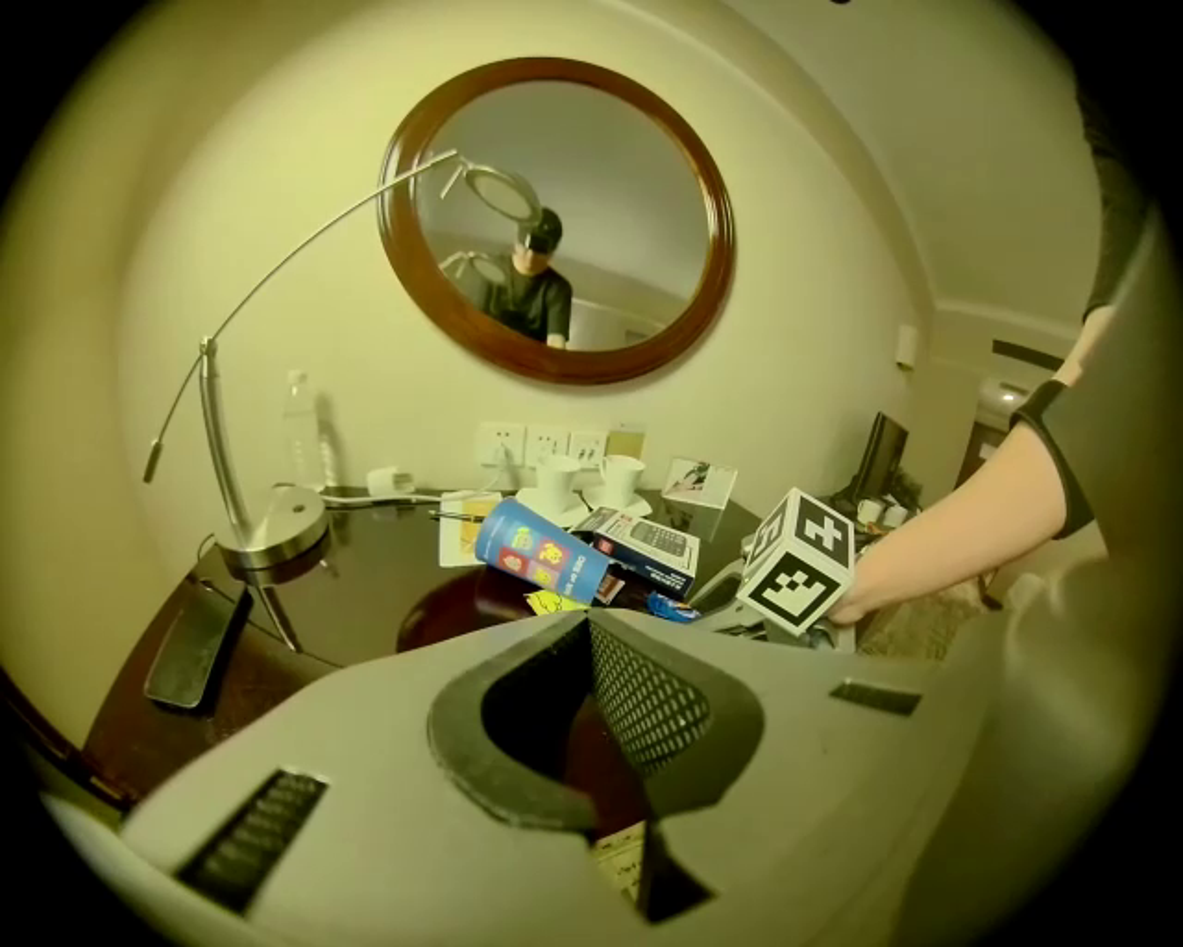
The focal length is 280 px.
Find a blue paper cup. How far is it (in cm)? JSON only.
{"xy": [538, 550], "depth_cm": 31.3}
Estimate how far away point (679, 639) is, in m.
0.073
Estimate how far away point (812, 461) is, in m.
1.042
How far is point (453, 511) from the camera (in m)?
0.468
